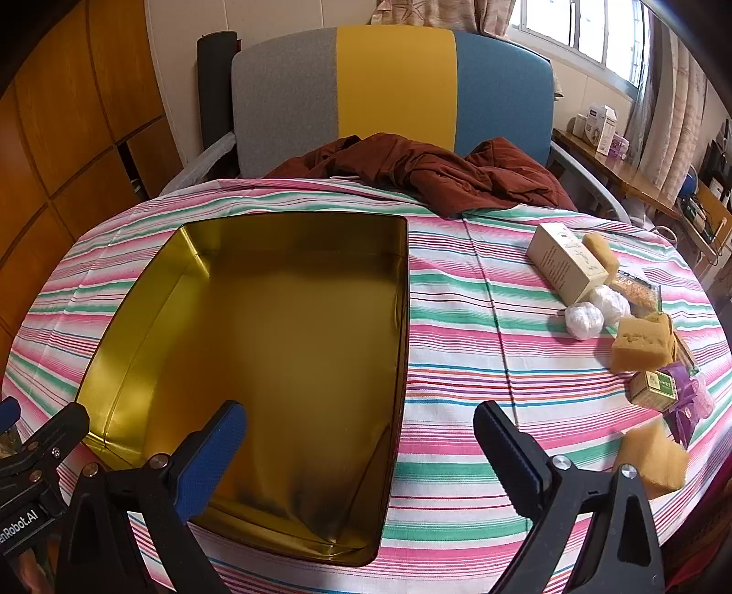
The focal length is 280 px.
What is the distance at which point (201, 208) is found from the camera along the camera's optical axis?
16.19 inches

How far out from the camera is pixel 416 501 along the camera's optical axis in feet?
0.513

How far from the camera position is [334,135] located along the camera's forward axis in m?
0.772

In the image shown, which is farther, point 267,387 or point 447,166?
point 447,166

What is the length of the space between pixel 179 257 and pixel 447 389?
329mm

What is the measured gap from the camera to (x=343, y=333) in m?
0.244

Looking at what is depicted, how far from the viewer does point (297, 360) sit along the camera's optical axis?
0.230m

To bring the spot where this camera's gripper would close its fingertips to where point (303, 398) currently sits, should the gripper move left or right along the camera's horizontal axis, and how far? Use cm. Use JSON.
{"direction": "left", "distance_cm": 4.5}

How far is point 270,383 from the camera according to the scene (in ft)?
0.718

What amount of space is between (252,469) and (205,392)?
3.24 inches

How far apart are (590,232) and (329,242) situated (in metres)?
0.442

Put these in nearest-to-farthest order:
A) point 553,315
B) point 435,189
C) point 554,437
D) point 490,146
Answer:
1. point 554,437
2. point 553,315
3. point 435,189
4. point 490,146

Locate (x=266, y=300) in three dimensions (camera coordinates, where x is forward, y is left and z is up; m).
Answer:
(0.270, 0.093, 0.018)

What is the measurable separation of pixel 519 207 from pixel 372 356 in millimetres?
316

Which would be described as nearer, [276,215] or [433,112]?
[276,215]

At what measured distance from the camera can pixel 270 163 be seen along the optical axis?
2.779ft

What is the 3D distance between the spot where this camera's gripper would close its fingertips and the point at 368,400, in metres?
0.082

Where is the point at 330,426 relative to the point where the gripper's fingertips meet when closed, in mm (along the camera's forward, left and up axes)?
(67, 23, -43)

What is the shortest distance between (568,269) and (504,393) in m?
0.169

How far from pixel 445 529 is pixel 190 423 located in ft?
0.704

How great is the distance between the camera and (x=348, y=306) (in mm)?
261

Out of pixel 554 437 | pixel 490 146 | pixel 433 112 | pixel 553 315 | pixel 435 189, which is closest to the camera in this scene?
pixel 554 437

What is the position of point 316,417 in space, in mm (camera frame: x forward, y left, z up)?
(201, 32, -74)

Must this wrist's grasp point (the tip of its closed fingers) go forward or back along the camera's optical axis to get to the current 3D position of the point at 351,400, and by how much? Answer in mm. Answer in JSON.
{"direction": "forward", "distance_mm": 79}

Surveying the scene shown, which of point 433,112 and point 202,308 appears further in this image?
point 433,112

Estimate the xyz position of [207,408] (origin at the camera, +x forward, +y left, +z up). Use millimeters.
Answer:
(205, 130, -76)

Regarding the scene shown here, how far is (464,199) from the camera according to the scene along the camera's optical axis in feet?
1.062
